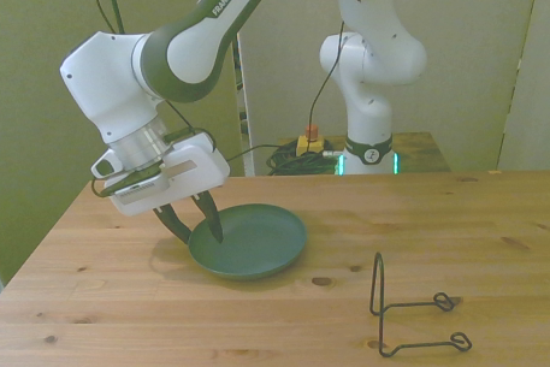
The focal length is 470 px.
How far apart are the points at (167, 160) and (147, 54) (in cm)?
16.1
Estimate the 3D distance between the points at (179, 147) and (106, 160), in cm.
11.2
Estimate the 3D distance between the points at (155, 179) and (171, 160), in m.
0.048
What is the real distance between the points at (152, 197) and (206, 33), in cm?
26.9
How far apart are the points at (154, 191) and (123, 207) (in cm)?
6.9
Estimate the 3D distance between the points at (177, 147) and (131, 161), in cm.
6.7
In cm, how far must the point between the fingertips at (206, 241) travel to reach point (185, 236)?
3.5
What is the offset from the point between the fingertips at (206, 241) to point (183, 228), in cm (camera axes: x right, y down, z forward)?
-3.7, -2.2, -0.3
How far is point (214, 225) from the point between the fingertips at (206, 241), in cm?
5.0
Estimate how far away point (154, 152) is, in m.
0.672
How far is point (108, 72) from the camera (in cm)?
62.1
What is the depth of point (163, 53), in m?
0.574
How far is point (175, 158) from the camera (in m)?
0.685
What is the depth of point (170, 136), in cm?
68.2
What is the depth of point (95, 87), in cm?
61.7
